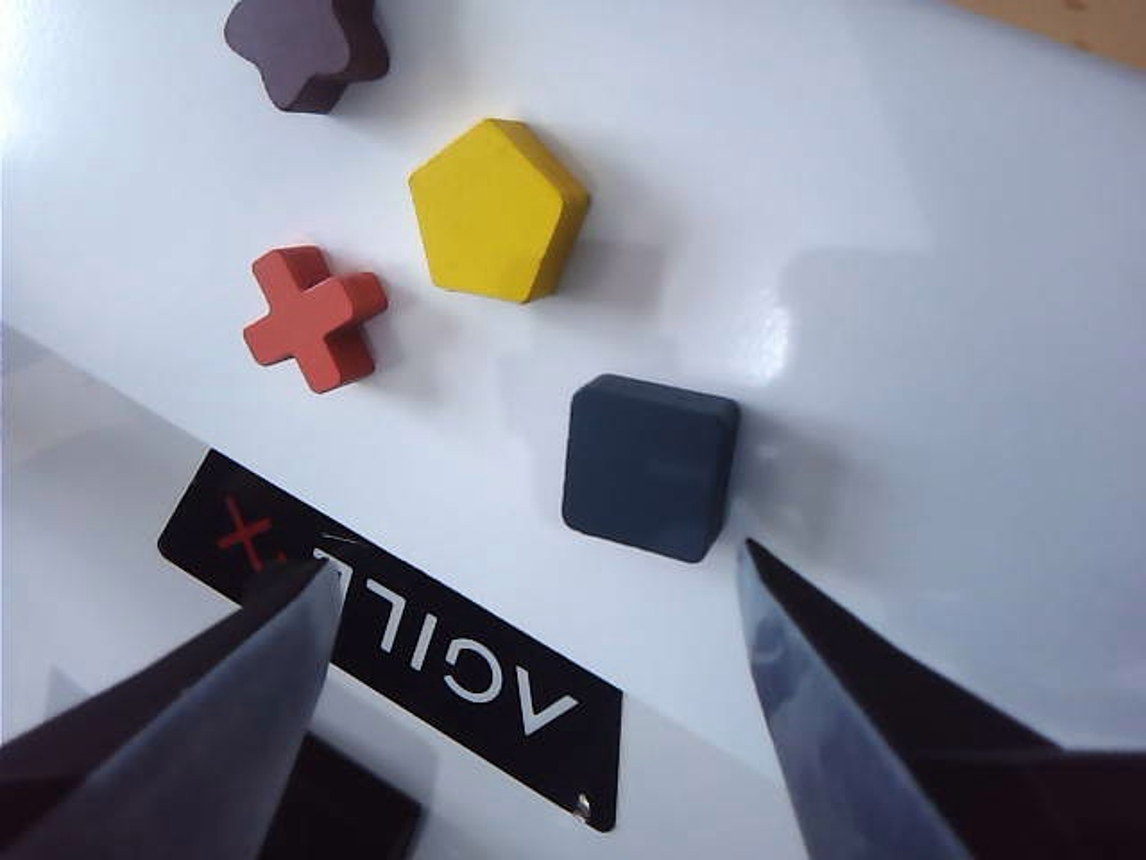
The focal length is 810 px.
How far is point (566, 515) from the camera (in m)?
0.17
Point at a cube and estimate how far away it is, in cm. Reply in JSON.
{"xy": [649, 466], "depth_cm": 16.0}
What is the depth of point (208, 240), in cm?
20.4
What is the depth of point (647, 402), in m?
0.16
